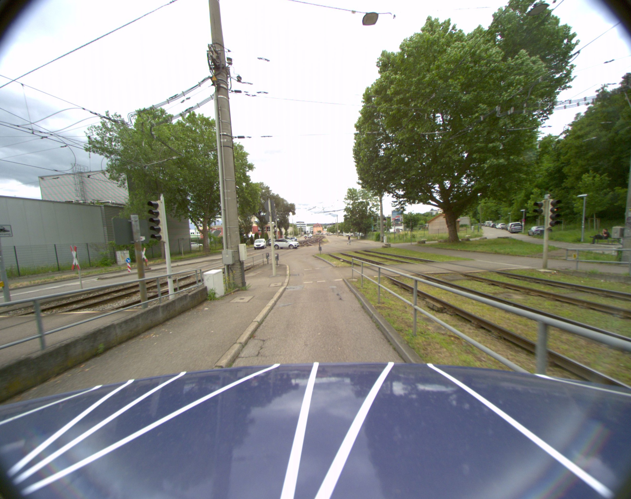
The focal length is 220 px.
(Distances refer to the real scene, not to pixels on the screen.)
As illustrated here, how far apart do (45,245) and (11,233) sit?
771 inches

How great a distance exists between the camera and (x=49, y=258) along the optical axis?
73.4 feet

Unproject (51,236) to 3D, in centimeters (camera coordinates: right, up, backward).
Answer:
(-2703, 152, -2263)

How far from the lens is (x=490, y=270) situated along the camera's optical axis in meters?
10.5

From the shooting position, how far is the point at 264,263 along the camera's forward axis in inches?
785

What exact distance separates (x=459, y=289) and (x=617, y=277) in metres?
5.38

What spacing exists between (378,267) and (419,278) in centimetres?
337

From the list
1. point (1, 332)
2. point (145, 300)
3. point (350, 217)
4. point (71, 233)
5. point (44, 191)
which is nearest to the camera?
point (1, 332)

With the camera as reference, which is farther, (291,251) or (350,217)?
(350,217)

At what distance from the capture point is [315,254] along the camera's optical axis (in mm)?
25454

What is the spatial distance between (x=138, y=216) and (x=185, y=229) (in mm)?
12758

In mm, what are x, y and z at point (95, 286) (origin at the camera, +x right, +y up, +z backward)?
(-13963, -2150, -14007)

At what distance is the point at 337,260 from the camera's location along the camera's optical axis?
18716 mm

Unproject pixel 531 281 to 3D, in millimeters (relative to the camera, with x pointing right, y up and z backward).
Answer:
(8224, -1121, -8504)

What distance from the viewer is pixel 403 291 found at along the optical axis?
28.0ft

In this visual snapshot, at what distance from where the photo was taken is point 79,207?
82.1 feet

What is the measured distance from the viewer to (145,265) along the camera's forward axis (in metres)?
24.1

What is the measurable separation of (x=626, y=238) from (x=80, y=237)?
139 ft

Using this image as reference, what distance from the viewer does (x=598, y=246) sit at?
15645 mm

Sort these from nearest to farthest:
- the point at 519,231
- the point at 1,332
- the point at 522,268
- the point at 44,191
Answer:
the point at 1,332 → the point at 522,268 → the point at 44,191 → the point at 519,231

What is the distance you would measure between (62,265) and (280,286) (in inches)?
1059

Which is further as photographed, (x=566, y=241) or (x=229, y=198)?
(x=566, y=241)
